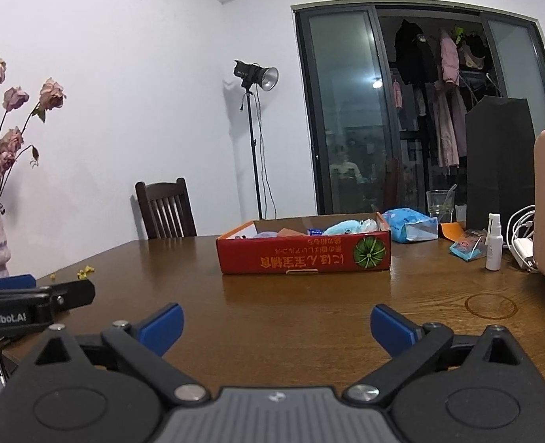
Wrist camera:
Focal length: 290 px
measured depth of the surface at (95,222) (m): 0.9
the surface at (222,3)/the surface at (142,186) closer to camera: surface at (142,186)
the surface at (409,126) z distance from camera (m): 3.2
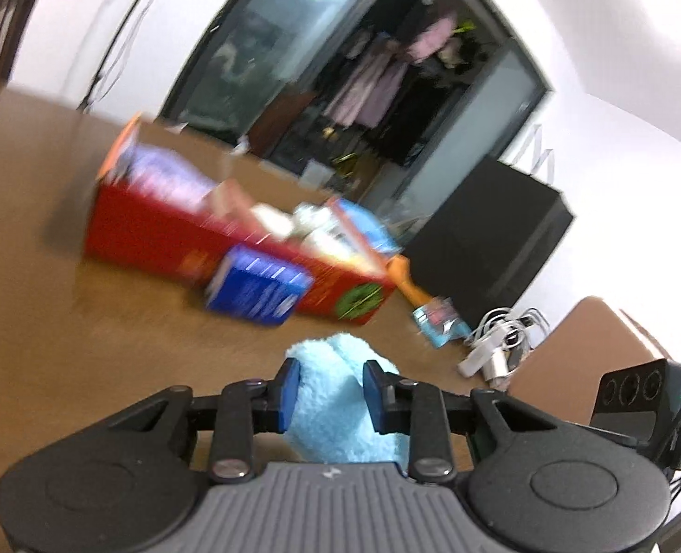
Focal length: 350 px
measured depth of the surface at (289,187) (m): 0.5
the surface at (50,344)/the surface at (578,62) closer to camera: surface at (50,344)
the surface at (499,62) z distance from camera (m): 2.0
